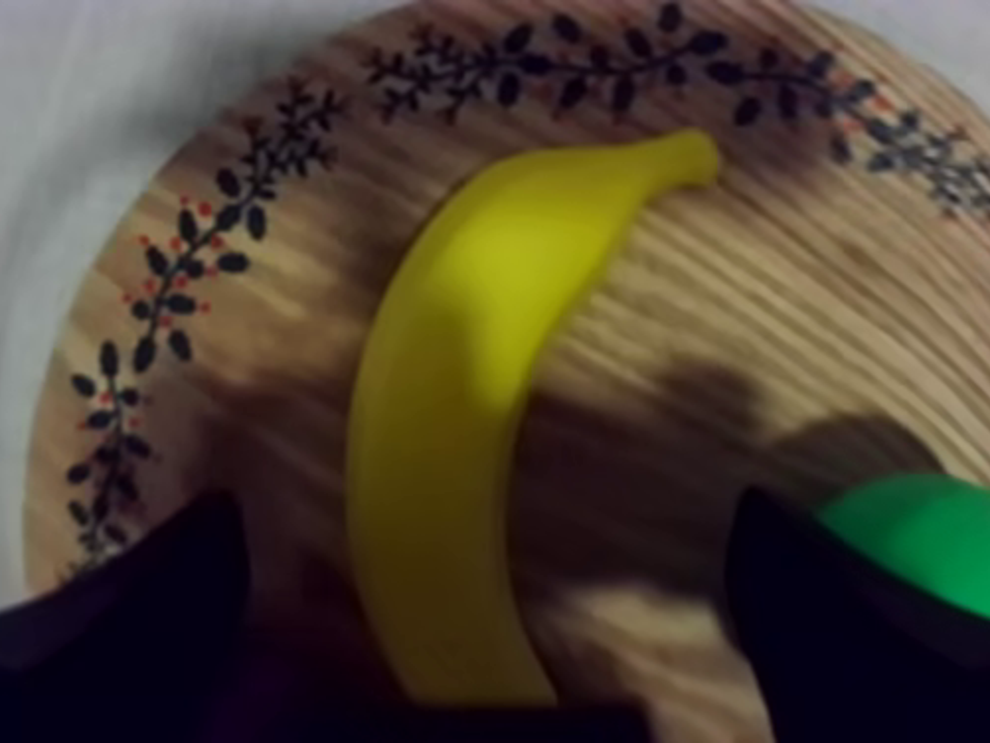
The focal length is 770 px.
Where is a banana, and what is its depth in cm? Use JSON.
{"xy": [526, 234], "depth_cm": 13.5}
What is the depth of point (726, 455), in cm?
16.8
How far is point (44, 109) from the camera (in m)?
0.163
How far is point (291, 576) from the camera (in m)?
0.171
